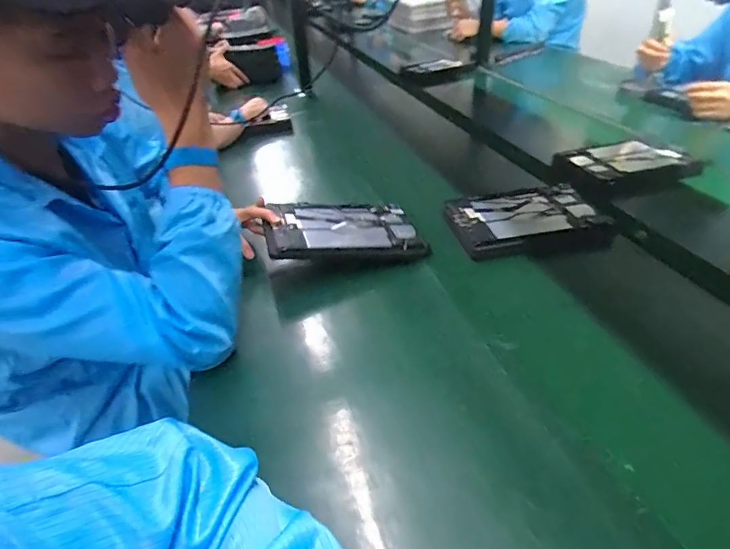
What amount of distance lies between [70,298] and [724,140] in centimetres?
134.0

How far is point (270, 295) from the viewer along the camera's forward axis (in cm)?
64.5

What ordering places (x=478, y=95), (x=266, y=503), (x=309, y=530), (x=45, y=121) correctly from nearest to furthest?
1. (x=309, y=530)
2. (x=266, y=503)
3. (x=45, y=121)
4. (x=478, y=95)

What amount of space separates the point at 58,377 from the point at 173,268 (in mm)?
312

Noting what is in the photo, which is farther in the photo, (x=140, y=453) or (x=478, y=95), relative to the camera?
(x=478, y=95)

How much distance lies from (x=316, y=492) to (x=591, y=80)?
2.12 m

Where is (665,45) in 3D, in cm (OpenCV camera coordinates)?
(78.5, -59.8, 111.7)

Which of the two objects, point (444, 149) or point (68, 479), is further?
point (444, 149)

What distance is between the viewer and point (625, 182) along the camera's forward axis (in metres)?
0.81

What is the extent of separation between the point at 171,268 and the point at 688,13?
4.798 ft

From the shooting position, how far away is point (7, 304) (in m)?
0.41

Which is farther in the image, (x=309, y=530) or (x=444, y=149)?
(x=444, y=149)

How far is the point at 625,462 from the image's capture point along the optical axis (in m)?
0.41

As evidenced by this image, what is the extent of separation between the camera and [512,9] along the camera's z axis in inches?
74.20

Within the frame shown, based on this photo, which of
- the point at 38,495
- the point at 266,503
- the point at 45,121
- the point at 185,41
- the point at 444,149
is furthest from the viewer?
the point at 444,149

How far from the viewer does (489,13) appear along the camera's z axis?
1.48 metres

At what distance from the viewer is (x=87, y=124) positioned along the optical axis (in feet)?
1.53

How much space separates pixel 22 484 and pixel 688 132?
1.37 meters

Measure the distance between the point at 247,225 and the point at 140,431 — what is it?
0.41 metres

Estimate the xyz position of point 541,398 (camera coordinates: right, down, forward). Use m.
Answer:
(0.191, 0.134, 0.463)

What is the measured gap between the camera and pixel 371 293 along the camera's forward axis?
0.61 meters

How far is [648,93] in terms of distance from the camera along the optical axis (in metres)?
1.19

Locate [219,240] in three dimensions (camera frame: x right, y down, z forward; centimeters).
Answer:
(-16.1, -3.7, 47.3)
